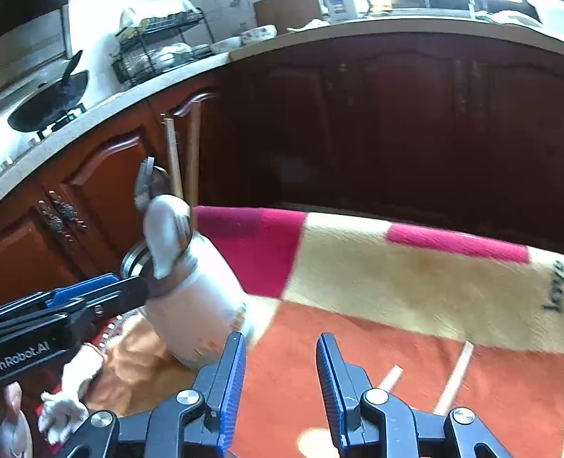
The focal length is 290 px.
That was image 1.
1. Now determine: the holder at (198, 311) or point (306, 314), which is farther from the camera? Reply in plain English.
Of the holder at (198, 311) and point (306, 314), the camera is farther from point (306, 314).
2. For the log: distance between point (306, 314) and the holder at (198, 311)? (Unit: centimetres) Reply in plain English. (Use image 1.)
The straight-line distance between point (306, 314) and the holder at (198, 311) is 11.9 cm.
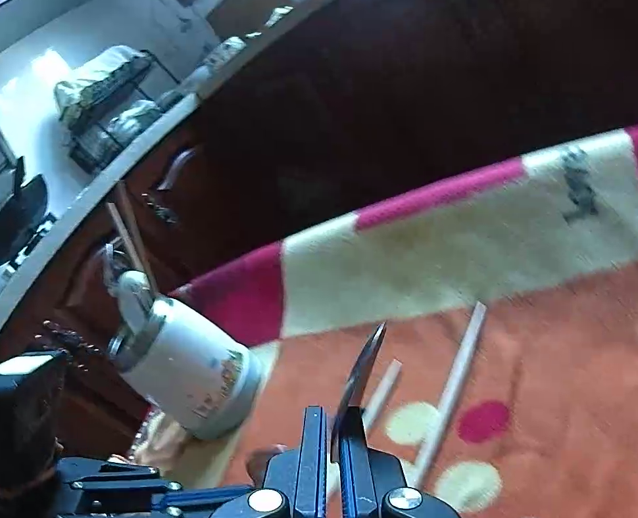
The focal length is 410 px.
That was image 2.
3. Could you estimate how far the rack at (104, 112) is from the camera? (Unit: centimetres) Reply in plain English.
In camera coordinates, the rack at (104, 112) has a depth of 134.7 cm.
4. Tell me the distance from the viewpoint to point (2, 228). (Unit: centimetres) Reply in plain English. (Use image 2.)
The image puts point (2, 228) at a depth of 82.2 cm.
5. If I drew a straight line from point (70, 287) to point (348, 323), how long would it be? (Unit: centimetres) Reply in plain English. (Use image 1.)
Measured in 3D, the distance from point (70, 287) to point (348, 323) is 25.1 cm.
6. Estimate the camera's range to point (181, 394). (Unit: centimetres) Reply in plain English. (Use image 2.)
Point (181, 394) has a depth from the camera of 33.1 cm.
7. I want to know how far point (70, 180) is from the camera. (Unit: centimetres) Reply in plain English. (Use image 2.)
Looking through the camera, point (70, 180) is about 131.7 cm away.
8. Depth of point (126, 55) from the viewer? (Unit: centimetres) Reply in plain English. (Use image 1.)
The distance from the camera to point (126, 55) comes out to 105.1 cm.
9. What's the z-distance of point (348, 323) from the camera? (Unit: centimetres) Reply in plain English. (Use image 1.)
The camera is separated from point (348, 323) by 27.5 cm.
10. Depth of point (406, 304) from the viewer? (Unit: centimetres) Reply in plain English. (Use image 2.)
Along the camera's viewing axis, point (406, 304) is 31.8 cm out.
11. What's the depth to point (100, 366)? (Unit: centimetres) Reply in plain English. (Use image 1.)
The image puts point (100, 366) at a depth of 29.6 cm.
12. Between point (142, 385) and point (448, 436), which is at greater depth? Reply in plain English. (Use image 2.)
Measured from the camera, the farther of point (142, 385) and point (448, 436) is point (142, 385).
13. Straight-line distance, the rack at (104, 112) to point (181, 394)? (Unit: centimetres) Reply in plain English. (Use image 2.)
In the real scene, the rack at (104, 112) and point (181, 394) are separated by 142.6 cm, point to point.
